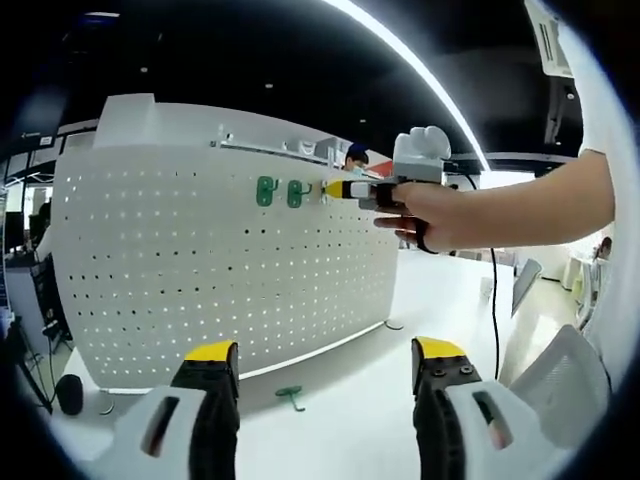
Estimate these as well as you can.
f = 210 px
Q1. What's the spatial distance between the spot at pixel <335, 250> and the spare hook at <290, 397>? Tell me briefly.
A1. Around 276 millimetres, point to point.

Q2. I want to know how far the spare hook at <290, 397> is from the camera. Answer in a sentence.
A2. The camera is 272 millimetres from the spare hook at <290, 397>.

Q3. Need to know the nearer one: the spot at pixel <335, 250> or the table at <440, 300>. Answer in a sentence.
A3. It looks like the spot at pixel <335, 250> is nearer.

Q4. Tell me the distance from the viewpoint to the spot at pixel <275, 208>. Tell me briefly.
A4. 310 millimetres, roughly.

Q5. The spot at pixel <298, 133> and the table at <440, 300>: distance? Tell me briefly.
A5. About 3069 millimetres.

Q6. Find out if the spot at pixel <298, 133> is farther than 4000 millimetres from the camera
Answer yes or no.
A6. no

